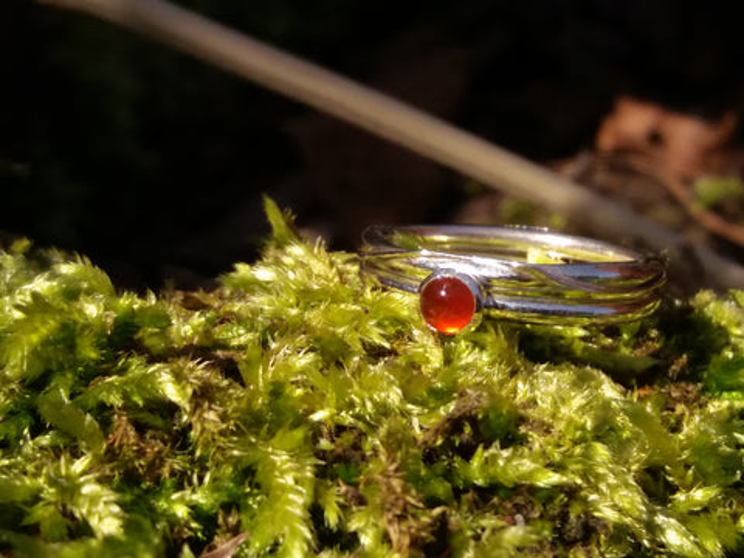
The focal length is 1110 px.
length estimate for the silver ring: 0.8 in.
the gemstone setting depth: 2.8 in.
